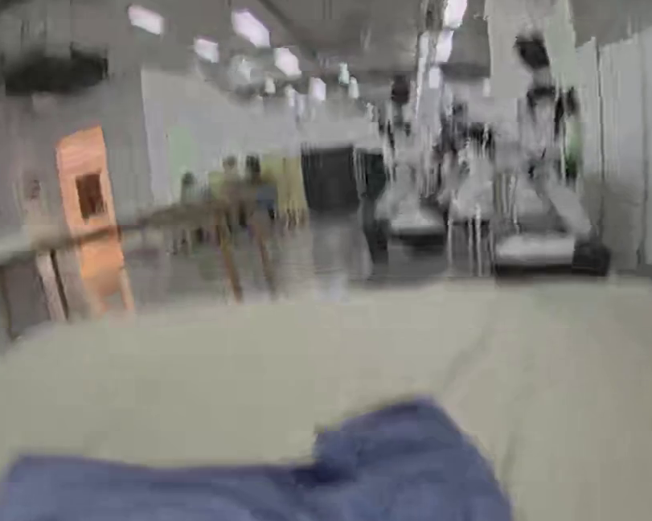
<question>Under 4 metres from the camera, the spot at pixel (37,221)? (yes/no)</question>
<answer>no</answer>
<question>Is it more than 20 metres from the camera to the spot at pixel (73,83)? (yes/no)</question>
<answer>no</answer>
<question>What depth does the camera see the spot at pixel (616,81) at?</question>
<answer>3.1 metres</answer>
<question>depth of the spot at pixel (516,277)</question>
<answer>2.4 metres</answer>
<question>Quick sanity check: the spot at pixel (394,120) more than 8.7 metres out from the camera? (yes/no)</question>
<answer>no</answer>
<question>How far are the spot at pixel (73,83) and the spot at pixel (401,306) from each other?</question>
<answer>7.7 metres</answer>
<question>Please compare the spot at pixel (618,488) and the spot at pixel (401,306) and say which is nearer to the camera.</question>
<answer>the spot at pixel (618,488)</answer>
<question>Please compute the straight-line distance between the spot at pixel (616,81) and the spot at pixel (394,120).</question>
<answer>1.9 metres</answer>
